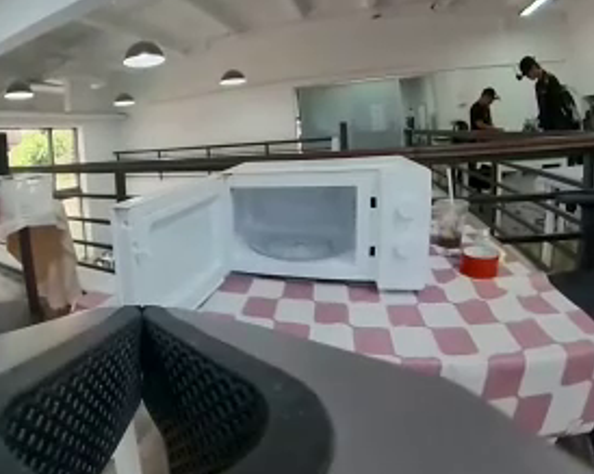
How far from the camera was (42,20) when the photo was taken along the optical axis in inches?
58.82

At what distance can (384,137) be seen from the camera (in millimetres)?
6487

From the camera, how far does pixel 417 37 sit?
215.34 inches

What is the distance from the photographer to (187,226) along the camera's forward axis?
2.006 ft

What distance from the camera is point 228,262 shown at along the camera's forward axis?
813 millimetres

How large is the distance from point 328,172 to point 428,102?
6.31m

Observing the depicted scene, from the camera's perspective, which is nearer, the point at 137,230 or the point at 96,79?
the point at 137,230

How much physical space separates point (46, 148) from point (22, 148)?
0.44 m

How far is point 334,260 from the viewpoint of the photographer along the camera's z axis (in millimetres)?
827

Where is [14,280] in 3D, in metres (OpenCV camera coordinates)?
(-2.308, 0.555, 2.185)

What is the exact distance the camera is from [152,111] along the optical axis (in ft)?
18.37

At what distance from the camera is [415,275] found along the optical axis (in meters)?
0.74

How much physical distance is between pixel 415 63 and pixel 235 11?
11.192 ft

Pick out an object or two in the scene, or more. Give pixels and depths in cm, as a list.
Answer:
- microwave (317, 224): 99.3 cm

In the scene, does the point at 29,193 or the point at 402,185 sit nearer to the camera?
the point at 402,185

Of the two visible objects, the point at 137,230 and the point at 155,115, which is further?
the point at 155,115

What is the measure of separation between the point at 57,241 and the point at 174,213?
183.2 cm

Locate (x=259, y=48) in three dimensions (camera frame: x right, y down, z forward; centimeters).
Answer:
(-50.4, -357.8, 577.2)
